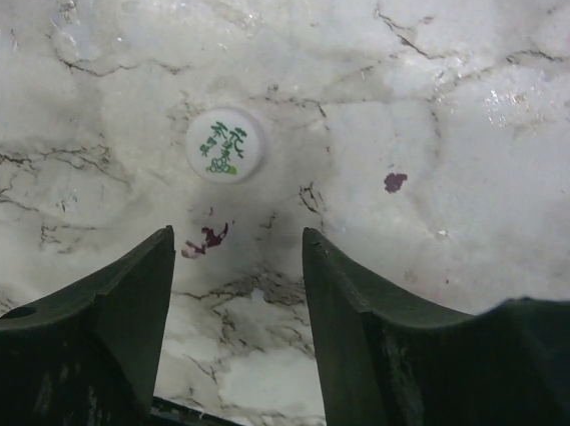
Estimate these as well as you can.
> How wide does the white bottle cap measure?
From the image, the width of the white bottle cap is estimated at 1.3 inches.
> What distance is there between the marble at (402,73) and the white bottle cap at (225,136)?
The vector from the marble at (402,73) to the white bottle cap at (225,136) has a length of 2.8 inches.
